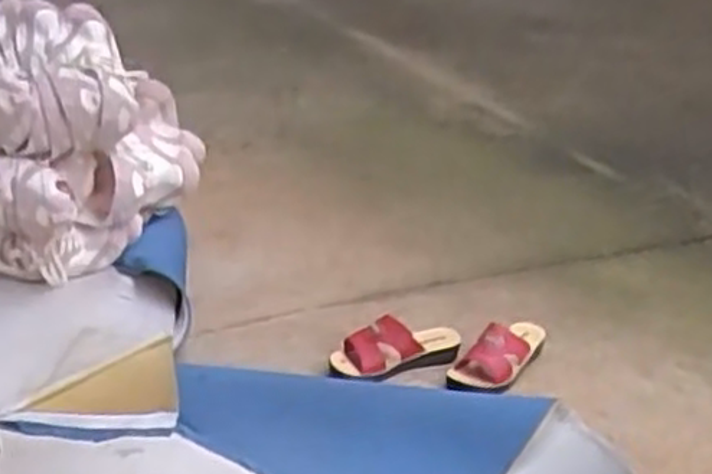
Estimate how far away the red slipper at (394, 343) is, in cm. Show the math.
Edge pixels: (328, 362), (458, 332)
Real span parallel to the image plane ≈ 21.3 cm
Span in pixels = √((458 - 328)² + (362 - 332)²) = 133 px
Focal length ≈ 950 px
Depth = focal length · real span / span in pixels = 950 · 21.3 / 133 = 152.1 cm
